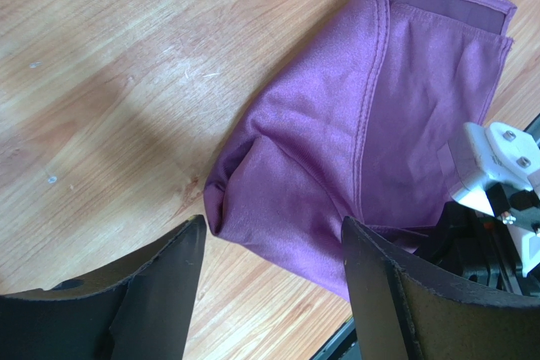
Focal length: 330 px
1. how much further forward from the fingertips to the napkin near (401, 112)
To be level with the napkin near (401, 112), the gripper must still advance 10.7 centimetres.
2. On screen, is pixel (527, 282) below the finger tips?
Yes.
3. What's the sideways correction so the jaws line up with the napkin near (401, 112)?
The lateral offset of the napkin near (401, 112) from the gripper fingertips is 9.0 centimetres right.
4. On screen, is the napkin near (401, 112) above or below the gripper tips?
In the image, the napkin near (401, 112) is above the gripper tips.
